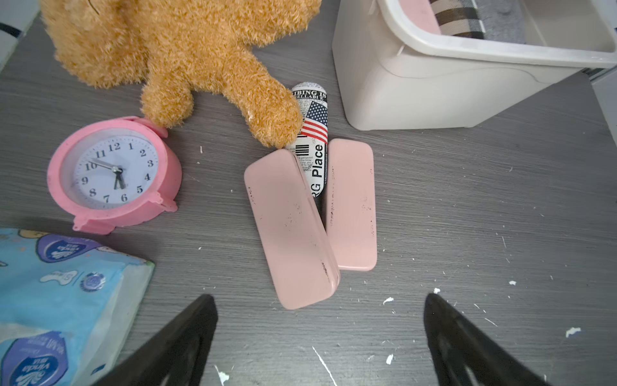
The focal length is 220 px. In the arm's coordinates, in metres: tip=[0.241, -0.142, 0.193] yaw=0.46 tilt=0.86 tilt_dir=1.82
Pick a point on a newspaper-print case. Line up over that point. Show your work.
Newspaper-print case: pixel (315, 133)
Where the gripper would land: (282, 288)
Gap right in the picture ≈ 0.035 m
Gap up in the picture ≈ 0.177 m
Picture right, in the arm's axes = (cos(yaw), sin(yaw)) = (cos(0.46), sin(0.46)) = (0.896, 0.444)
Picture up, in the arm's axes = (-sin(yaw), cos(yaw)) = (-0.444, 0.896)
Move = gap right × picture right + gap up × picture up = 0.035 × (0.896, 0.444) + 0.177 × (-0.444, 0.896) = (-0.047, 0.174) m
Target = tip + move = (0.241, -0.142) + (-0.047, 0.174) = (0.194, 0.032) m
Distance to move = √((-0.047)² + 0.174²) = 0.180 m
Lined up to begin with (within 0.02 m)? 0.180 ≥ 0.02, so no
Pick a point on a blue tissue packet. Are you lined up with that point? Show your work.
Blue tissue packet: pixel (59, 294)
Where the gripper would land: (282, 288)
Gap right in the picture ≈ -0.174 m
Gap up in the picture ≈ -0.001 m
Picture right, in the arm's axes = (cos(yaw), sin(yaw)) = (cos(0.46), sin(0.46)) = (0.896, 0.444)
Picture up, in the arm's axes = (-sin(yaw), cos(yaw)) = (-0.444, 0.896)
Move = gap right × picture right + gap up × picture up = -0.174 × (0.896, 0.444) + (-0.001) × (-0.444, 0.896) = (-0.155, -0.078) m
Target = tip + move = (0.241, -0.142) + (-0.155, -0.078) = (0.086, -0.220) m
Distance to move = √((-0.155)² + (-0.078)²) = 0.174 m
Lined up (within 0.02 m)? 0.174 ≥ 0.02, so no
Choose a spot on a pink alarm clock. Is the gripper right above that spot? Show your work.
Pink alarm clock: pixel (113, 174)
Where the gripper would land: (282, 288)
Gap right in the picture ≈ -0.178 m
Gap up in the picture ≈ 0.102 m
Picture right, in the arm's axes = (cos(yaw), sin(yaw)) = (cos(0.46), sin(0.46)) = (0.896, 0.444)
Picture up, in the arm's axes = (-sin(yaw), cos(yaw)) = (-0.444, 0.896)
Move = gap right × picture right + gap up × picture up = -0.178 × (0.896, 0.444) + 0.102 × (-0.444, 0.896) = (-0.205, 0.012) m
Target = tip + move = (0.241, -0.142) + (-0.205, 0.012) = (0.036, -0.130) m
Distance to move = √((-0.205)² + 0.012²) = 0.205 m
Lined up (within 0.02 m)? 0.205 ≥ 0.02, so no
